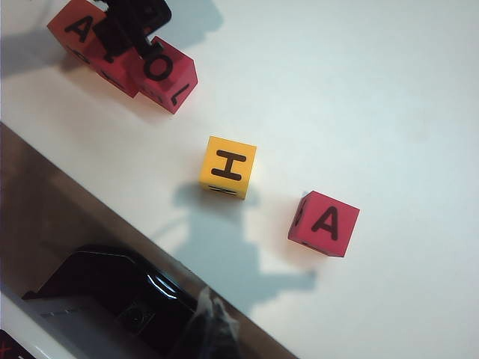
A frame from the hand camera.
Operator: In which direction and by how much should the end effector translate sideways to align with the orange block at pixel (72, 26)? Use inches. Format: JSON Use signs: + is right.
Robot: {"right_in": -7.4}
Operator: How far past the fingertips, in the pointing direction, is the orange block at pixel (72, 26)? Use inches. Format: JSON
Robot: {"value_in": 13.5}
Operator: Along the gripper's own up/down axis, how far is the orange block at pixel (72, 26) from the gripper's pointing line? Use inches. Format: JSON Positive means up.
Robot: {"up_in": 1.1}
